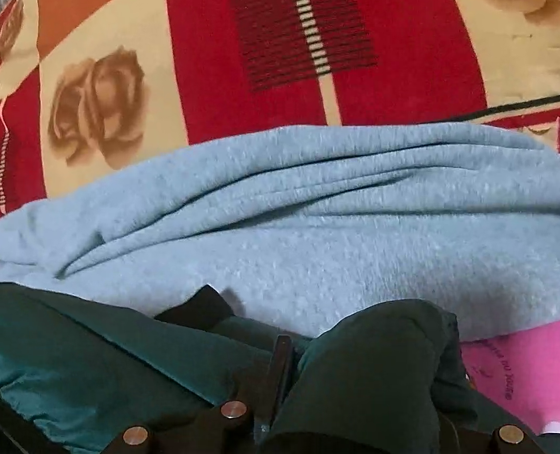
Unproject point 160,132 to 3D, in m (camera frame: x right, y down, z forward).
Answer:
(-0.126, -0.101, 0.315)

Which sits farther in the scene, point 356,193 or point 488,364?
point 356,193

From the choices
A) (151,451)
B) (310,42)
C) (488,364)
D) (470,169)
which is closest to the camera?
(151,451)

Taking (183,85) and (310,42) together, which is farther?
(183,85)

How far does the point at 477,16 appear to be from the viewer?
0.200m

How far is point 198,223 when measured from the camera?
279mm

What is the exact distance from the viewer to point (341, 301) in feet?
0.643

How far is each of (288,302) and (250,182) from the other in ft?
0.360

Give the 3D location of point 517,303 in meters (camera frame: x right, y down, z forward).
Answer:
(0.139, 0.042, 0.150)

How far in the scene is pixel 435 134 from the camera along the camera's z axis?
225 millimetres

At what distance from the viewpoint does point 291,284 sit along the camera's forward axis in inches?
8.49

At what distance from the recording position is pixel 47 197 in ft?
1.287

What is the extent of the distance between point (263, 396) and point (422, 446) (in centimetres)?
4.6

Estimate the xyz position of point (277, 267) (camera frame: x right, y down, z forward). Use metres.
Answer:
(-0.002, 0.029, 0.231)

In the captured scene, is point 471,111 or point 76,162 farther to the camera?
point 76,162

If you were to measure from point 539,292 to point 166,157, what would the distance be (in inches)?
12.75

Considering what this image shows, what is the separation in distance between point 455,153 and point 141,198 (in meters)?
0.279

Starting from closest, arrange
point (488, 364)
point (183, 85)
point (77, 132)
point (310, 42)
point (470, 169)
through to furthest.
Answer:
point (488, 364), point (470, 169), point (310, 42), point (183, 85), point (77, 132)

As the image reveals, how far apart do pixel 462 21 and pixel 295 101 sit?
170 mm

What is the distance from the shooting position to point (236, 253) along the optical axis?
25.2cm

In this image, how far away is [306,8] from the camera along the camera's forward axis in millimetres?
251

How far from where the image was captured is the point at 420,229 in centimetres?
21.9

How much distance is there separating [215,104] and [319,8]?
133 millimetres
